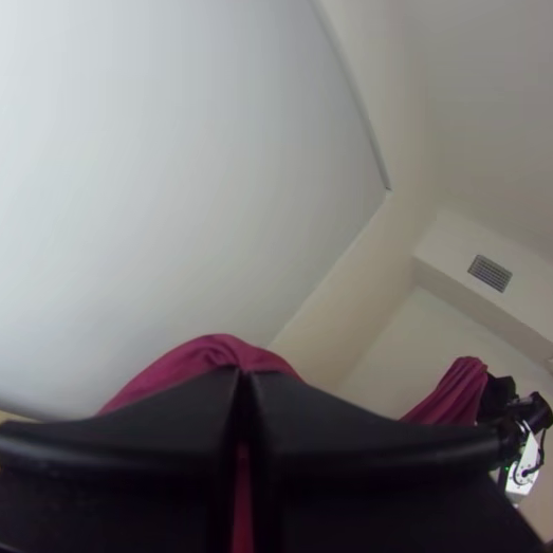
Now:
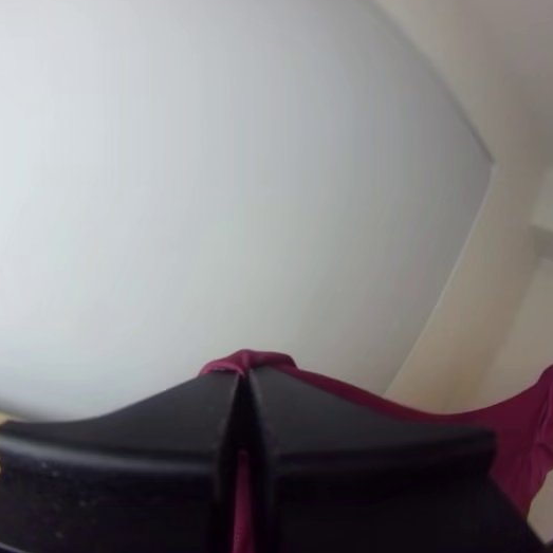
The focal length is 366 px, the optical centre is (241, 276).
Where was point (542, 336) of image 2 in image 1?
[402, 361]
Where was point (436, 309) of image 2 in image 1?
[298, 315]
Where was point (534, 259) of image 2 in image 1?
[407, 288]
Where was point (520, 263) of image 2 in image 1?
[392, 289]
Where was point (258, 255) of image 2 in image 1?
[127, 228]
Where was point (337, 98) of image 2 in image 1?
[249, 90]
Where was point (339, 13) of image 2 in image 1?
[282, 9]
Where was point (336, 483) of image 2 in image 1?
on the gripper
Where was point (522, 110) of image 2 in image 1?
[433, 149]
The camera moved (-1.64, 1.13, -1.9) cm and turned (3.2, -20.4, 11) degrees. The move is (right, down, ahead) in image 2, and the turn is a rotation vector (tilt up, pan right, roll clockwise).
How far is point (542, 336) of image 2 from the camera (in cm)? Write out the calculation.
Same point in image 1: (402, 361)
Lens distortion: too large to triangulate
Estimated depth ≈ 151.9 cm
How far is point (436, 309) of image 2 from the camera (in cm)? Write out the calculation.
Same point in image 1: (298, 315)
Lens distortion: too large to triangulate
Estimated depth ≈ 121.2 cm
